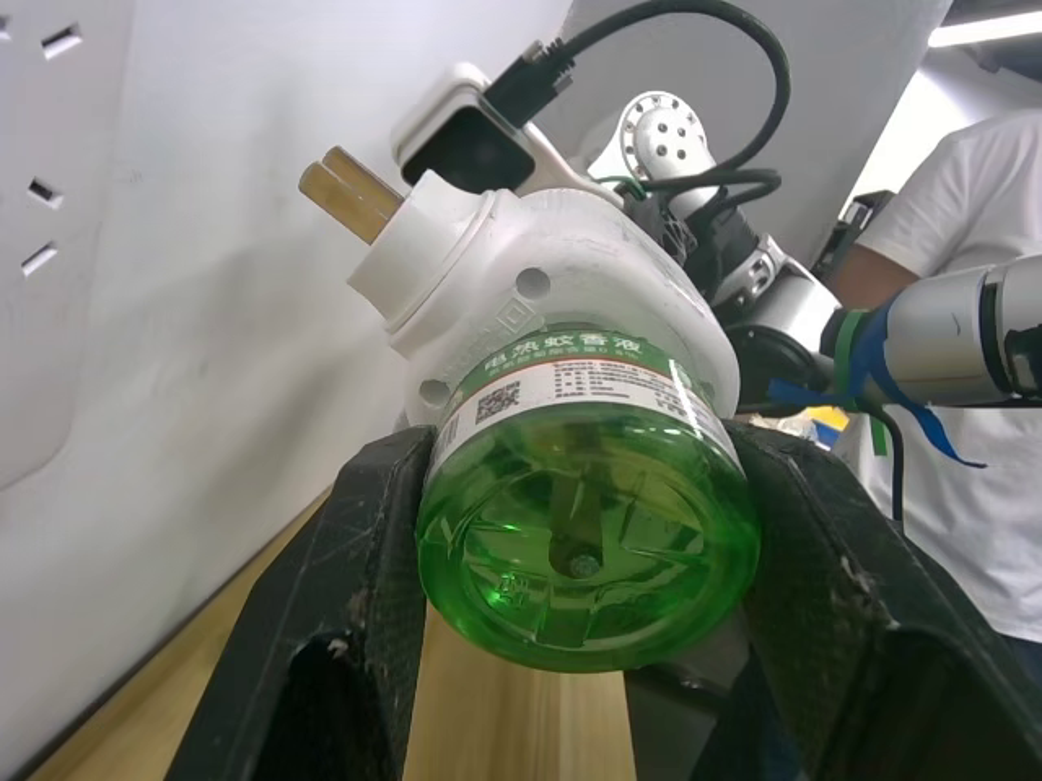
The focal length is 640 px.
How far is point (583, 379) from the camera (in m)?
0.079
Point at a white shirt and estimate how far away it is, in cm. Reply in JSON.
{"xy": [967, 210], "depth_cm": 81.5}
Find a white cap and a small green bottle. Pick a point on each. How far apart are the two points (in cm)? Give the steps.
White cap: at (399, 269), depth ≈ 10.9 cm
Small green bottle: at (588, 529), depth ≈ 8.2 cm
Offset in the image plane ≈ 4.8 cm
Depth offset = 10.9 - 8.2 = 2.7 cm
Straight-line distance = √(offset in the image plane² + depth offset²) = √(4.8² + 2.7²) = 5.5 cm
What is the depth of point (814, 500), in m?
0.070
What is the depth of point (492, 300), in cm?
10.7
